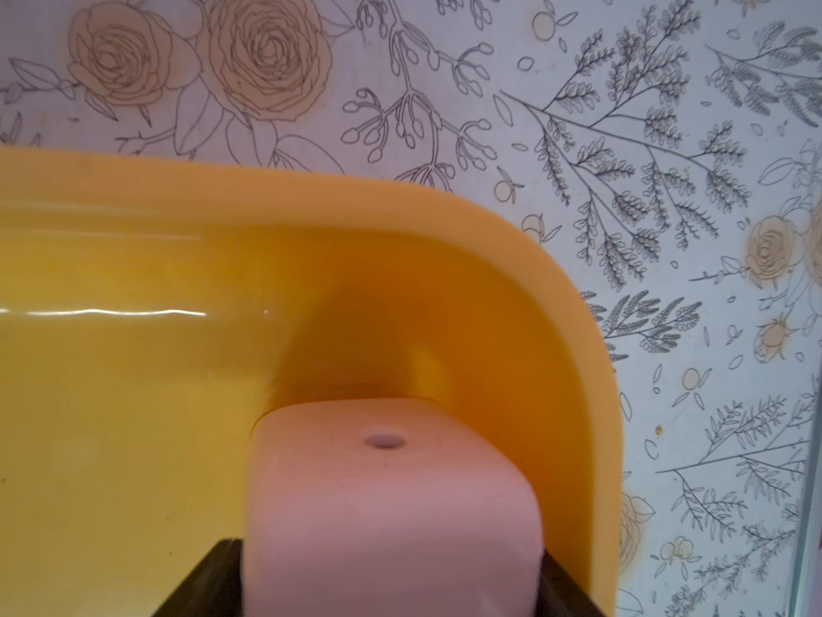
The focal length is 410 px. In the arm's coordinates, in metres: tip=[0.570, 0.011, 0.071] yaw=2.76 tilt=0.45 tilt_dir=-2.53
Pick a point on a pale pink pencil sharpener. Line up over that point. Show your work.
Pale pink pencil sharpener: pixel (388, 533)
Spot straight below the gripper: (374, 568)
Gap right in the image ≈ -0.005 m (measured parallel to the ground, though from here the point appears right of the landing spot)
Gap up in the image ≈ 0.023 m
Image right, in the arm's axes = (cos(yaw), sin(yaw)) = (cos(2.76), sin(2.76)) = (-0.928, 0.372)
Image up, in the arm's axes = (-sin(yaw), cos(yaw)) = (-0.372, -0.928)
Move = gap right × image right + gap up × image up = -0.005 × (-0.928, 0.372) + 0.023 × (-0.372, -0.928) = (-0.004, -0.023) m
New position = tip + move = (0.570, 0.011) + (-0.004, -0.023) = (0.566, -0.012) m
Distance to move = √((-0.004)² + (-0.023)²) = 0.023 m
Lined up to begin with (within 0.02 m)? 0.023 ≥ 0.02, so no
